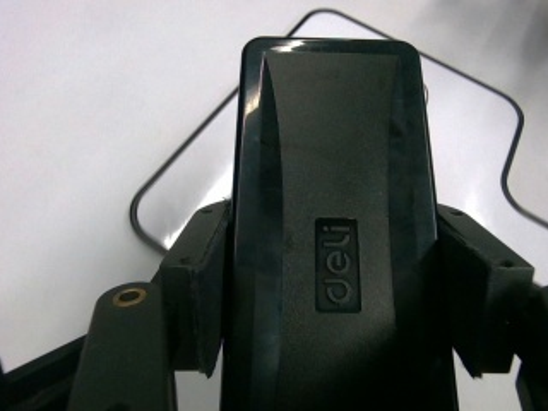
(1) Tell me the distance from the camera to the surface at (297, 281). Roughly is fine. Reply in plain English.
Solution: The estimated depth of the surface at (297, 281) from the camera is 3 inches.
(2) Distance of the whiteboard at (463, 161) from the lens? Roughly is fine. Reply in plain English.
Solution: The whiteboard at (463, 161) is at a depth of 8 inches.
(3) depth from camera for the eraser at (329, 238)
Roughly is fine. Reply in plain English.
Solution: Along the camera's viewing axis, the eraser at (329, 238) is 3 inches out.
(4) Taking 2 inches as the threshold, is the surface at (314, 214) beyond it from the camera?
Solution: Yes
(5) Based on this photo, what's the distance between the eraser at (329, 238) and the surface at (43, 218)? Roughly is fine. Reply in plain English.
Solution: A string stretched from the eraser at (329, 238) to the surface at (43, 218) would measure 6 inches.
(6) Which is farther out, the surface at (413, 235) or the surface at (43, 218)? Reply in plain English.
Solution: Given the surface at (413, 235) and the surface at (43, 218), the farther one from the lens is the surface at (43, 218).
